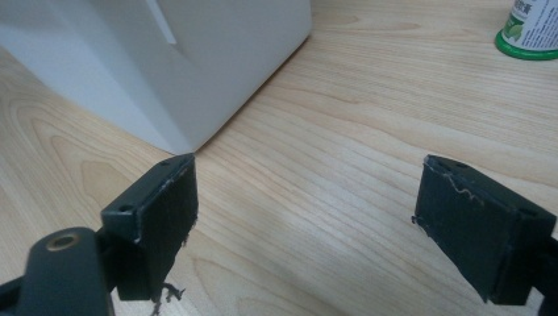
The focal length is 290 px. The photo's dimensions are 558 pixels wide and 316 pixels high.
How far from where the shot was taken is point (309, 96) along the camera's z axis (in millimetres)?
192

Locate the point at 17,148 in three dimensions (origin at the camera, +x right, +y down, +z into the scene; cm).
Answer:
(-21.3, -0.8, 23.2)

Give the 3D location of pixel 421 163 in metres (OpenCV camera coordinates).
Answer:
(0.071, 0.003, 0.142)

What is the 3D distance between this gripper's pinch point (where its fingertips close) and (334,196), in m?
0.037

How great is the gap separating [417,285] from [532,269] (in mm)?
53

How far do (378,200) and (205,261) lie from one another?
8.6 centimetres

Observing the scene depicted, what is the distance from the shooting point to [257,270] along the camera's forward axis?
0.418 feet

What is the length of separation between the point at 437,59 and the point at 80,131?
269mm

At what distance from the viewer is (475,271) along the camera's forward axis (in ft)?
0.237

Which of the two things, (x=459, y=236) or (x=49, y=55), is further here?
(x=49, y=55)

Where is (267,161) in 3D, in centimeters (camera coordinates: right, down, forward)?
(-0.6, 0.2, 16.5)

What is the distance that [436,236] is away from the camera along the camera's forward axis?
0.287ft

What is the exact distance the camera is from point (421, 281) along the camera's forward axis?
11.0cm

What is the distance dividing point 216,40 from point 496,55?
0.564 feet

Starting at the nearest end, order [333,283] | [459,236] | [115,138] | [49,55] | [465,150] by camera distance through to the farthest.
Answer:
[459,236]
[333,283]
[465,150]
[49,55]
[115,138]

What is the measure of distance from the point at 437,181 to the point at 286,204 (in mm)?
76

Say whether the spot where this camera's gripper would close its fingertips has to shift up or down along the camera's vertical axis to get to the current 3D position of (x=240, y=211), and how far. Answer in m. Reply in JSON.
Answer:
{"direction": "down", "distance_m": 0.021}

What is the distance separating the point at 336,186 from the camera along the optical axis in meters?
0.145

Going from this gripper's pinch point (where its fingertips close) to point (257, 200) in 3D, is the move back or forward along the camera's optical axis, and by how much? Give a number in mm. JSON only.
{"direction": "forward", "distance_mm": 38}

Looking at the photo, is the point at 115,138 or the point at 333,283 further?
the point at 115,138

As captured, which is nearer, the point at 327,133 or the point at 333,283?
the point at 333,283

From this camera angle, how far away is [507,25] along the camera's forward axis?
0.567 feet

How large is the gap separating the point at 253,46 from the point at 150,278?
15.1cm

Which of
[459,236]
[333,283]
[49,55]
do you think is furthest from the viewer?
[49,55]

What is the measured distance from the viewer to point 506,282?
0.213 feet

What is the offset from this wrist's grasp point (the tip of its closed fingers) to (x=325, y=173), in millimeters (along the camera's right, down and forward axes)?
(16, 2, 39)

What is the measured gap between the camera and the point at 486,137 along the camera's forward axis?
0.143 m
